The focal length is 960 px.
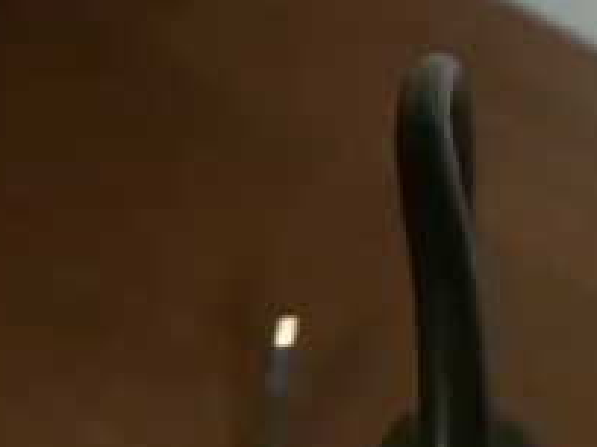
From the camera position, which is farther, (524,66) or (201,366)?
(524,66)

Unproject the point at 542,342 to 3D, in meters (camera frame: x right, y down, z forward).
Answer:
(0.118, 0.058, 0.457)

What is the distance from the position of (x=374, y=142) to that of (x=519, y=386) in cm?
14.8

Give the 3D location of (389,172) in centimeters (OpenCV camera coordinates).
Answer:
(4.9, -2.7, 49.9)

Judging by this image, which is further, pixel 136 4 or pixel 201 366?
pixel 136 4

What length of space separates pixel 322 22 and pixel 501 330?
0.676 feet

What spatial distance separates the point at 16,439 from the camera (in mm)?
422

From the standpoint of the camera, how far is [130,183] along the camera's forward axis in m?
0.483

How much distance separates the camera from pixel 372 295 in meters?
0.464

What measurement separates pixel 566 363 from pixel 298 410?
0.129m

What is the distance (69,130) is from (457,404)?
0.436 meters

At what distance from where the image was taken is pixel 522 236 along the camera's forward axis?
1.592 ft

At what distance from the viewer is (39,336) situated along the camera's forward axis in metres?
0.443

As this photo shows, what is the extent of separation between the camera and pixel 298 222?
0.480 m

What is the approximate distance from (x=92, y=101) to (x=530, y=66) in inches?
9.51

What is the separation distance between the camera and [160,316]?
451 mm

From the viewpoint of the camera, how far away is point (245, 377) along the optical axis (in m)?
0.440

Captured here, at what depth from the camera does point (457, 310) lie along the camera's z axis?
0.085 meters

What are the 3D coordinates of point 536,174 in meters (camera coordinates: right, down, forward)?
(0.129, -0.026, 0.505)

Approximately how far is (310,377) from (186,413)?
0.054m
